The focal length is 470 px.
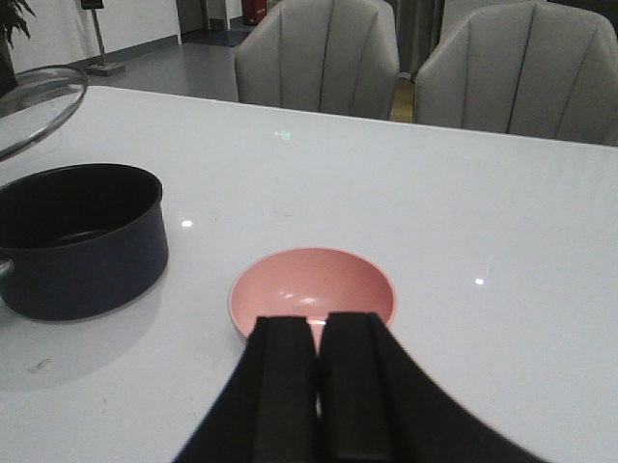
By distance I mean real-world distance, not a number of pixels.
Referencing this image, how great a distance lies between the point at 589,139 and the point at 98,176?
1063 millimetres

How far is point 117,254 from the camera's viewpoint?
16.56 inches

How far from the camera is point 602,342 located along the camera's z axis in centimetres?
41.5

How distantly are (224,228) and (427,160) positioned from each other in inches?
13.76

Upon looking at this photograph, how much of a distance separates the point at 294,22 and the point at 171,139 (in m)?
0.73

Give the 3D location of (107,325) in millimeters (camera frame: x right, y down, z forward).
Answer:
(-180, 96, 434)

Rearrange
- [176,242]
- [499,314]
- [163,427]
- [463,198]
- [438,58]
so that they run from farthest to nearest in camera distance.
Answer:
[438,58] > [463,198] > [176,242] > [499,314] > [163,427]

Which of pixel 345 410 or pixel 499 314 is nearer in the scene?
pixel 345 410

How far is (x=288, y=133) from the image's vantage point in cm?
84.9

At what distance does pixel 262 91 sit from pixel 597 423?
124.0 centimetres

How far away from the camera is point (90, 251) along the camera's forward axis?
1.317 ft

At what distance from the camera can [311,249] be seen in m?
0.43

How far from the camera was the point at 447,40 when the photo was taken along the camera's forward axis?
119.3 centimetres

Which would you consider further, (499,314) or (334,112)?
(334,112)

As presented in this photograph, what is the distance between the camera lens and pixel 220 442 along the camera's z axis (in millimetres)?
72

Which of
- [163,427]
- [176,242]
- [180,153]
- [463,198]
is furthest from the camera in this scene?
[180,153]

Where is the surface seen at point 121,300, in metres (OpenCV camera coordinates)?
(-0.173, 0.075, 0.447)

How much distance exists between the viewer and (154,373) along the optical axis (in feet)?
1.27

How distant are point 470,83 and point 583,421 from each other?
3.379 feet

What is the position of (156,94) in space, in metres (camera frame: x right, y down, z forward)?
(-0.330, -0.279, 1.054)

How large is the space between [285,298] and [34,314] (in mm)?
229

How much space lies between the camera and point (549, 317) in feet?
1.45
